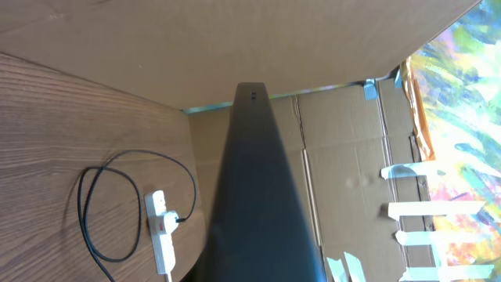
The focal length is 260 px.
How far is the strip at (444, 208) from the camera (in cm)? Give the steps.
Real span ≈ 31.4 cm
Edge pixels: (388, 211), (480, 207)
Span in the image = sqrt((480 - 388)^2 + (211 - 207)^2) = 92 px
Depth = focal length * real span / span in the image = 260 * 31.4 / 92 = 88.7 cm
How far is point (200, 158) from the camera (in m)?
1.040
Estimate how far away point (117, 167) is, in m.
0.549
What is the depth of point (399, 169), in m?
0.936
